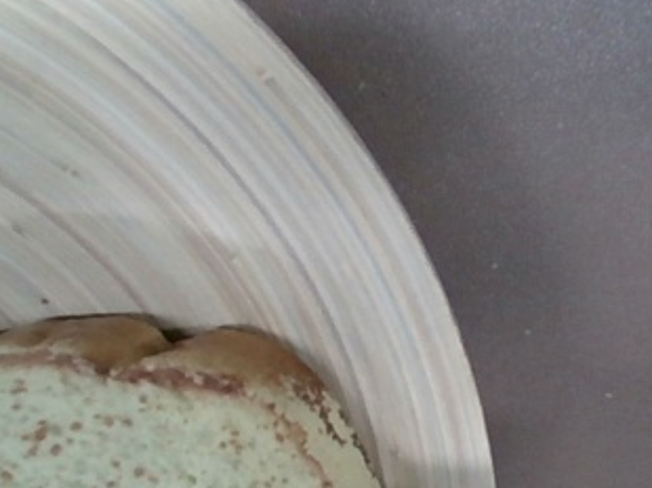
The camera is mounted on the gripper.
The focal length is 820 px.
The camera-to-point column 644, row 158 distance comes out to 17.8 cm.
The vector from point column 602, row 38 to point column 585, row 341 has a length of 7.0 cm.
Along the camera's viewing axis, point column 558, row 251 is 18.5 cm out.
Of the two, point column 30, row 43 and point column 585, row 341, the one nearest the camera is point column 30, row 43.
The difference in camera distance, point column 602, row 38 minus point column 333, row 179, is 2.9 cm.
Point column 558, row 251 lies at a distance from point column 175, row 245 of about 8.6 cm.
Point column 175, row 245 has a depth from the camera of 15.9 cm.
